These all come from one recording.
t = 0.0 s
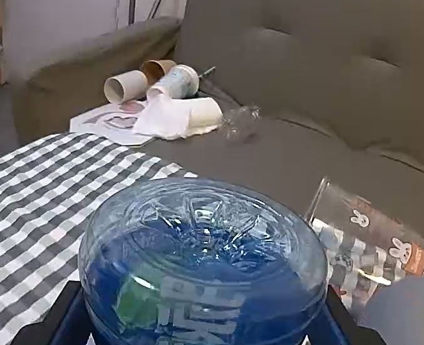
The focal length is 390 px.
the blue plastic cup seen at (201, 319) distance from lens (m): 0.08
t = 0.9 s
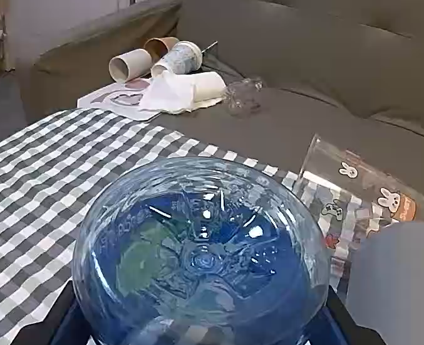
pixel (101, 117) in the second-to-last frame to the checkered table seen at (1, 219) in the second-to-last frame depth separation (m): 0.63
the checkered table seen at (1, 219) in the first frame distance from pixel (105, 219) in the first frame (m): 0.19
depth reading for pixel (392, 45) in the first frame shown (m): 0.84
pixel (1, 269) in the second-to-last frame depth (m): 0.21
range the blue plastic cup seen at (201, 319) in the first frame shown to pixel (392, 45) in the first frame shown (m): 0.95
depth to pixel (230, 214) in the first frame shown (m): 0.10
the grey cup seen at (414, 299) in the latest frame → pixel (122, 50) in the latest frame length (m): 0.97
